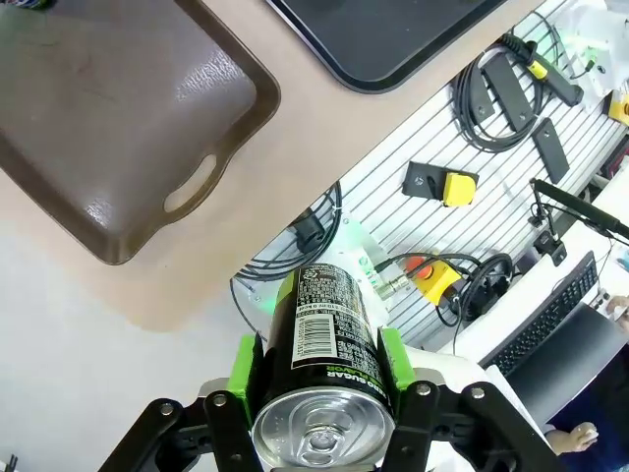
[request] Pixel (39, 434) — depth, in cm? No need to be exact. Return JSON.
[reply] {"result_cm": 81}
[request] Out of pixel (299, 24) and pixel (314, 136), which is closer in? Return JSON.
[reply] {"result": "pixel (299, 24)"}
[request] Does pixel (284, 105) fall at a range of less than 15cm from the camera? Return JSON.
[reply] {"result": false}
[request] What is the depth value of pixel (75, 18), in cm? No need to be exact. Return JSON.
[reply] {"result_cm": 26}
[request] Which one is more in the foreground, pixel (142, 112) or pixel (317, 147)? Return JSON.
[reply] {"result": "pixel (142, 112)"}
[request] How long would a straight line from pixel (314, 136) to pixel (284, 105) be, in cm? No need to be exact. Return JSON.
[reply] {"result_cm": 5}
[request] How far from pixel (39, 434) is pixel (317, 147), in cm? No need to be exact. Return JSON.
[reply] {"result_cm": 127}
